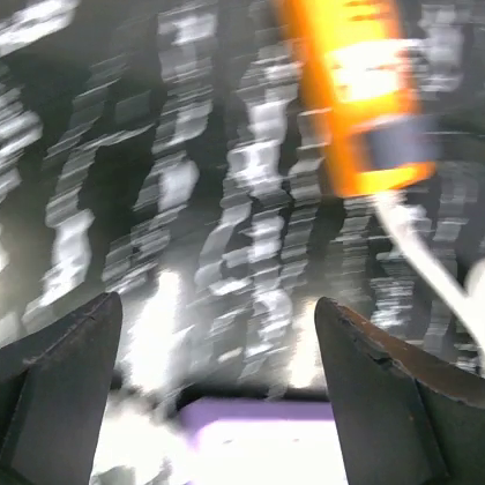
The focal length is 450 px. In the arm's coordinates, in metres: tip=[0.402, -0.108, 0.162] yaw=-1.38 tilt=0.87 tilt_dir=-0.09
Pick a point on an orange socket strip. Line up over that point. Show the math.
Orange socket strip: at (340, 10)
Going straight down, the gripper lands at: (147, 269)
Error right in the picture ~ 0.115 m
Error up in the picture ~ 0.166 m
Picture right, in the arm's axes = (cos(yaw), sin(yaw)) = (cos(-1.38), sin(-1.38)) = (0.190, -0.982)
Picture up, in the arm's axes = (-sin(yaw), cos(yaw)) = (0.982, 0.190)
Move = error right * picture right + error up * picture up = 0.115 * (0.190, -0.982) + 0.166 * (0.982, 0.190) = (0.185, -0.081) m
Goal = tip + move = (0.402, -0.108) + (0.185, -0.081) = (0.587, -0.189) m
Distance to move = sqrt(0.185**2 + (-0.081)**2) = 0.202 m
Lined up already (within 0.02 m)? 0.202 >= 0.02, so no
